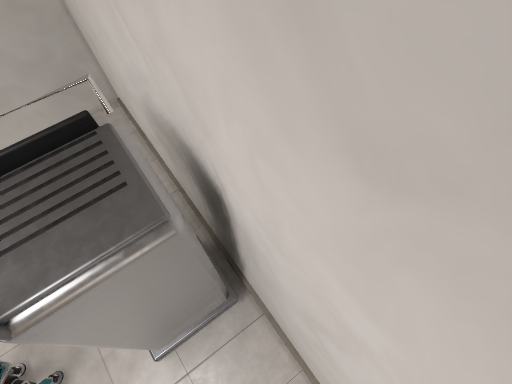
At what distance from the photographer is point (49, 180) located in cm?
112.0

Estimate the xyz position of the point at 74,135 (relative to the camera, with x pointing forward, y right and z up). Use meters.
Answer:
(1.256, -0.759, 0.236)

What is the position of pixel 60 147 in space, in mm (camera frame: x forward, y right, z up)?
(1197, -780, 178)

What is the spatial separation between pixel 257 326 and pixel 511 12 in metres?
2.619

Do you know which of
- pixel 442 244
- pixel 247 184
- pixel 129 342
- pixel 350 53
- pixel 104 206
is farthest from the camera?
pixel 129 342

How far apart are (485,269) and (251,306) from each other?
2.464 metres

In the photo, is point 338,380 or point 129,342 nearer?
point 338,380

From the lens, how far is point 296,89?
1.245 feet

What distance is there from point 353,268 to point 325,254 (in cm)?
8.7

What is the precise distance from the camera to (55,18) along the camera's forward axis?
2797 mm

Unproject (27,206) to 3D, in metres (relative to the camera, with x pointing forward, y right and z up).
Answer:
(1.070, -0.815, -0.052)

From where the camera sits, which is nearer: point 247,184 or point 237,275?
point 247,184

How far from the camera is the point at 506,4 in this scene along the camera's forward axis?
0.541 ft

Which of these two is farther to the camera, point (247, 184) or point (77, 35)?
point (77, 35)

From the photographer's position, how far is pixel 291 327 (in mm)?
1781

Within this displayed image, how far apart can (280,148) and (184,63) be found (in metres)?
0.368

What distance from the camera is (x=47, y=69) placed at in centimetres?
306.1

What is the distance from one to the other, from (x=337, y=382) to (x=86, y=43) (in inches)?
144.00

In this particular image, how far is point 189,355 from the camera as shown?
2.397 metres

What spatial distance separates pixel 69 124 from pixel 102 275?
631 millimetres

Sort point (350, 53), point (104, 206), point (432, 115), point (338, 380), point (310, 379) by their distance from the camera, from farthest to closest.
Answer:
1. point (310, 379)
2. point (338, 380)
3. point (104, 206)
4. point (350, 53)
5. point (432, 115)

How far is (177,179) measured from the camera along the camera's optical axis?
298.7cm

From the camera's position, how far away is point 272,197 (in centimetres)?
70.8
